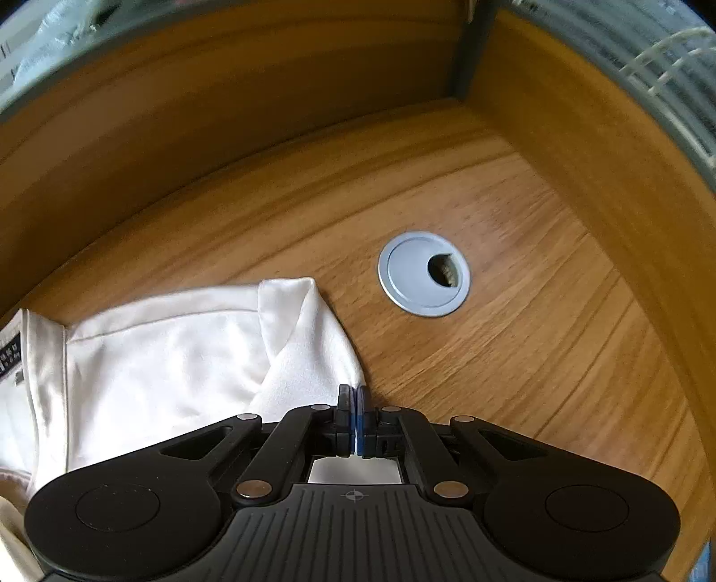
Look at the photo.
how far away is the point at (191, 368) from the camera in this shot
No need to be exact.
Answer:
About 16 centimeters from the camera.
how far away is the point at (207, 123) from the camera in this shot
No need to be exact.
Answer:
About 18 centimeters from the camera.
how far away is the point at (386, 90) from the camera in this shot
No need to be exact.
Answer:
About 23 centimeters from the camera.
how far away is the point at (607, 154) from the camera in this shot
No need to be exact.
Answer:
About 17 centimeters from the camera.
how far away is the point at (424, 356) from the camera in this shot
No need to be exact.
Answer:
About 18 centimeters from the camera.
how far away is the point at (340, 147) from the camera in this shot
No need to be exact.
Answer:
About 24 centimeters from the camera.
